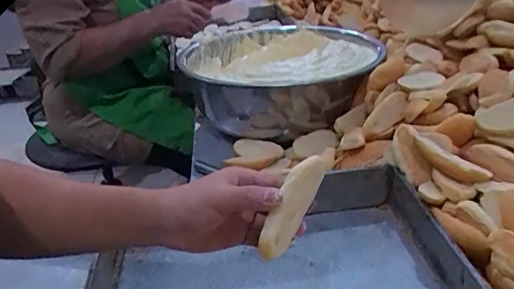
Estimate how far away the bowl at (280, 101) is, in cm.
91.8
